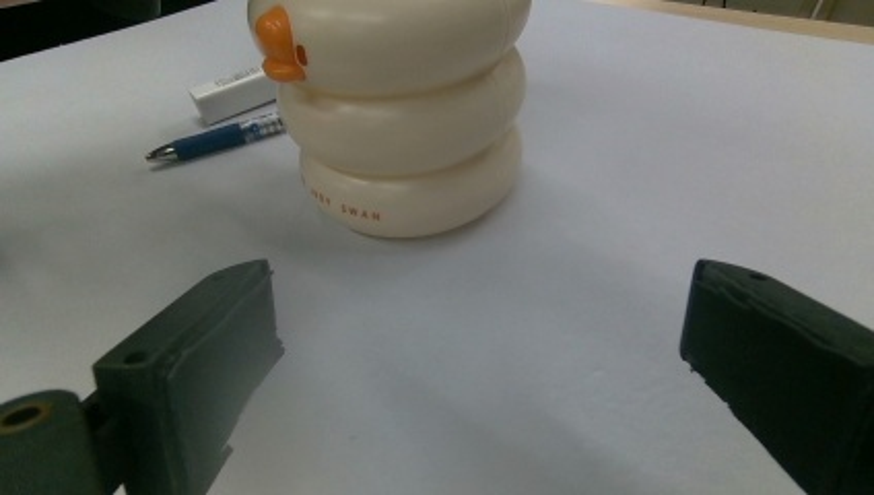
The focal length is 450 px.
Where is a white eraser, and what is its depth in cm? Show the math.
Position in the image: (242, 91)
Endpoints: (229, 77), (240, 112)
Size in the image = √((240 - 229)² + (112 - 77)²) = 37 px
Real size ≈ 2.2 cm
Distance from the camera = focal length × real size / size in the image = 450 × 2.2 / 37 = 26.8 cm
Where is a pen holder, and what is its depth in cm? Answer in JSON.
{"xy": [398, 71], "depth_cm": 13.7}
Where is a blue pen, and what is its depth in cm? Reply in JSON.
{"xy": [236, 135], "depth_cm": 25.9}
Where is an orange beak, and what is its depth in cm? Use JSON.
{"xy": [283, 69], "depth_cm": 14.1}
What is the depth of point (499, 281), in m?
0.173
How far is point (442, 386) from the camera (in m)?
0.144
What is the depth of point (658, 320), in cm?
15.4
